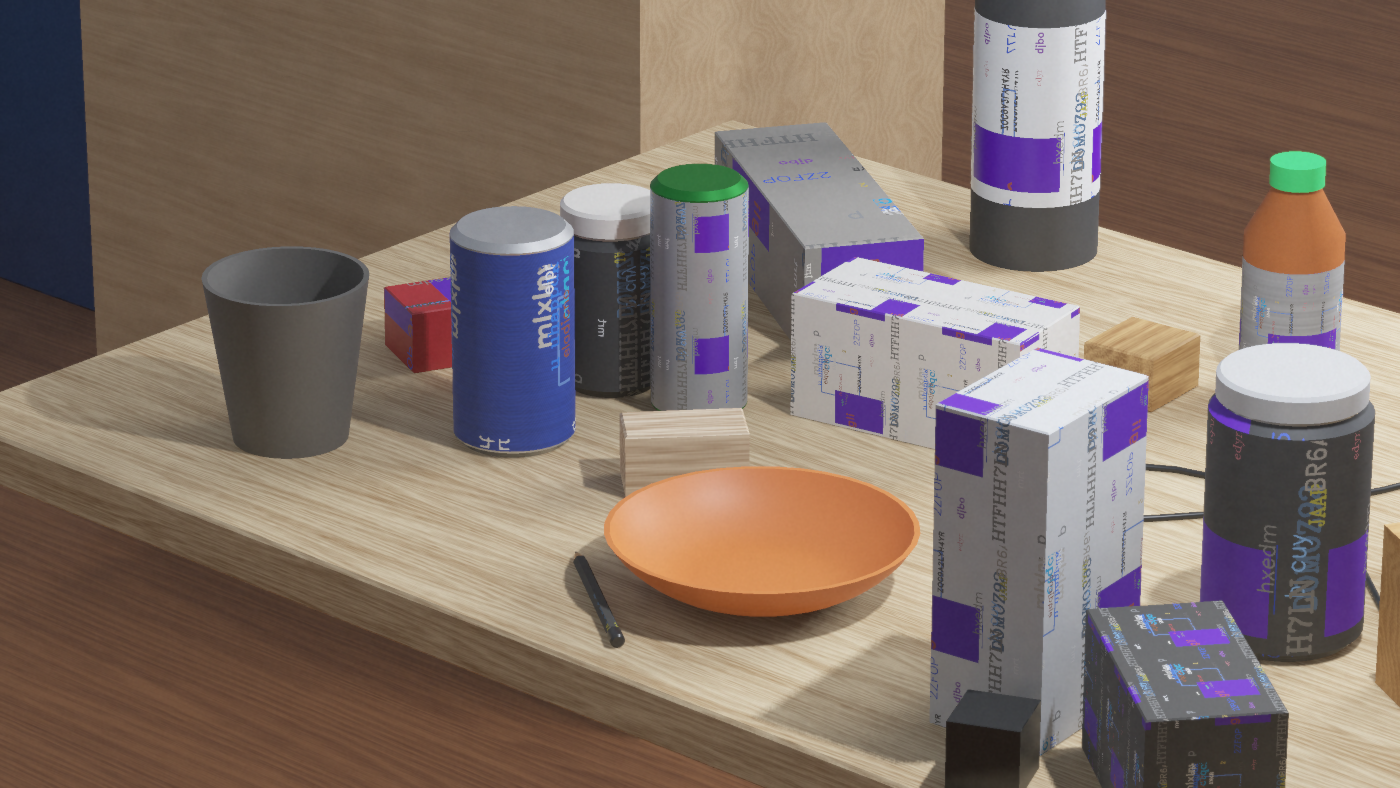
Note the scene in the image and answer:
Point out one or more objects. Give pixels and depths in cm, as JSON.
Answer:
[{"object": "block", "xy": [680, 444], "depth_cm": 263.4}]

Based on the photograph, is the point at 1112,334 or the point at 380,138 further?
the point at 380,138

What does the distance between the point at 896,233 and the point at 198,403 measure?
1.317 feet

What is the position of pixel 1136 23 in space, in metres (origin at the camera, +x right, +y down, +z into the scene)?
(0.463, -0.393, 5.340)

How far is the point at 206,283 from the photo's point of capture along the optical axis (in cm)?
267.5

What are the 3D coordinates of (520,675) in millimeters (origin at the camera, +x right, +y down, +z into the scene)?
(-89, 139, 2489)

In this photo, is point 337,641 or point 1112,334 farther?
point 337,641

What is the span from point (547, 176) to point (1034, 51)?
800 millimetres

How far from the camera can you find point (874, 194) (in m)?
2.88

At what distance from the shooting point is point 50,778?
3.69 m

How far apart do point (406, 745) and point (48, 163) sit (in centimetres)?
99.6

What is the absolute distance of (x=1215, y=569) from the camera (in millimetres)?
2456

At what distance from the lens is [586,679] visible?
2.46m

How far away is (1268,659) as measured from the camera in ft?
8.06

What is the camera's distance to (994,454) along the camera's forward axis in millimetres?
2320

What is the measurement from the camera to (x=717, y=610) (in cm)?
248.4

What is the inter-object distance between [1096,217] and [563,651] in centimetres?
62.7

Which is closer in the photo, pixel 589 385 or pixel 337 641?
pixel 589 385
